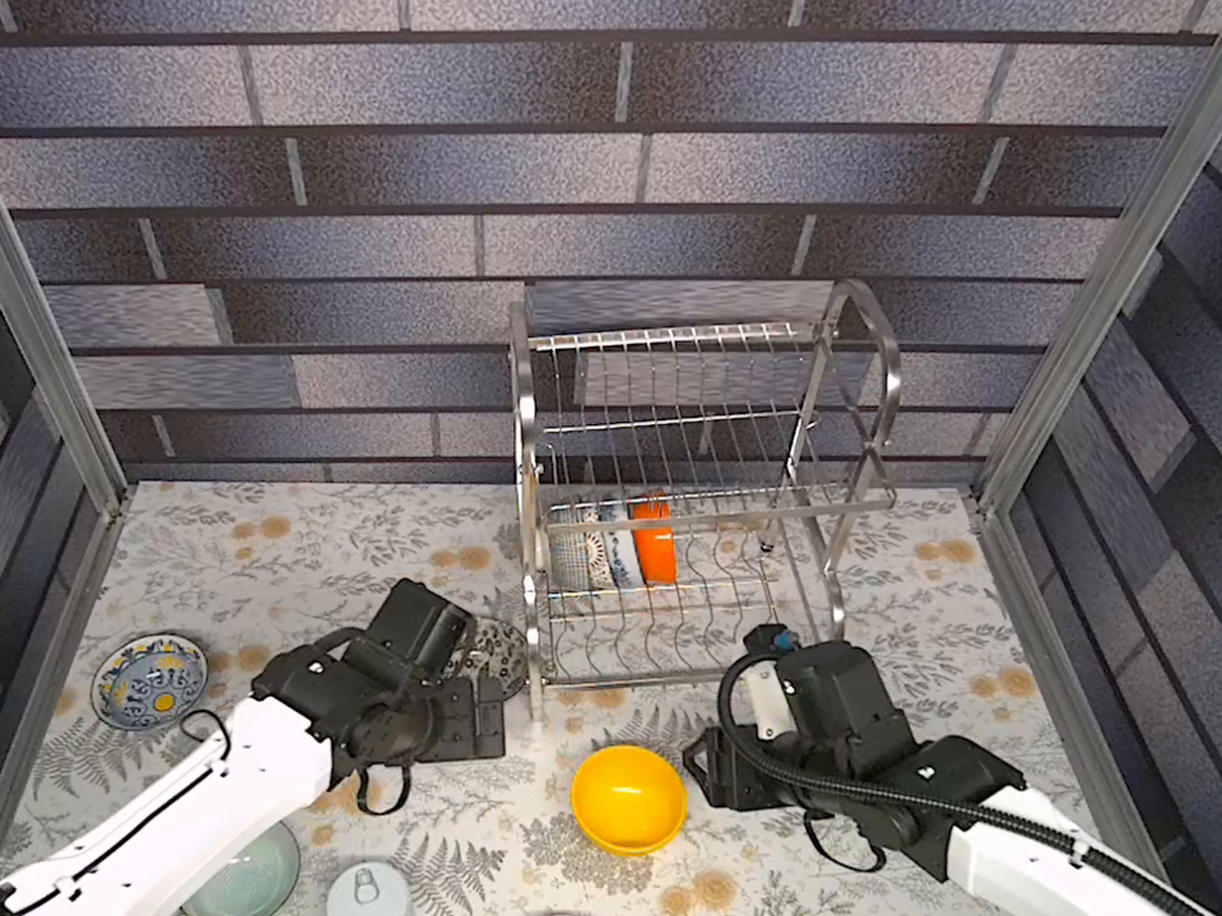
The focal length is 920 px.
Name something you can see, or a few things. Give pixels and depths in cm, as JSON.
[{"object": "dark glass patterned bowl", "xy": [572, 549], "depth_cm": 100.6}, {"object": "blue yellow patterned plate", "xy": [150, 684], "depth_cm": 102.8}]
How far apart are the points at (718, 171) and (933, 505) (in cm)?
54.7
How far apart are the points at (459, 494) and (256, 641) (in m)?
0.33
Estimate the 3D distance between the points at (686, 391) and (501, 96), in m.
0.42
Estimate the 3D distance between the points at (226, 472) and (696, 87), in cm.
74.6
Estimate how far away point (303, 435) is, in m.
1.21
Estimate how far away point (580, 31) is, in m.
0.85
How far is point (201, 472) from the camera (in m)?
1.25
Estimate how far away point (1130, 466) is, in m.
1.01
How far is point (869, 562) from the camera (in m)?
1.17
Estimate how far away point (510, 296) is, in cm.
106.1
